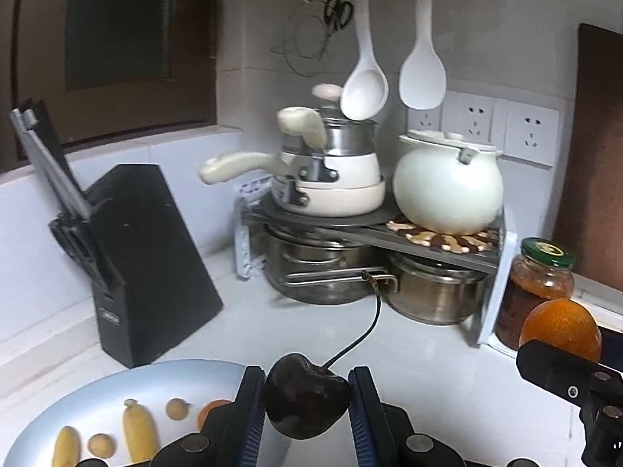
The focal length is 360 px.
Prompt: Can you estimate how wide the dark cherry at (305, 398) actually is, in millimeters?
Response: 27 millimeters

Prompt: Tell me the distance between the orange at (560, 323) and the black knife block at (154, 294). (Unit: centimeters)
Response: 39 centimeters

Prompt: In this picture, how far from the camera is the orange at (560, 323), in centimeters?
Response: 13 centimeters

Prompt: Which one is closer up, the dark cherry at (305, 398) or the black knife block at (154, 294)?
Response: the dark cherry

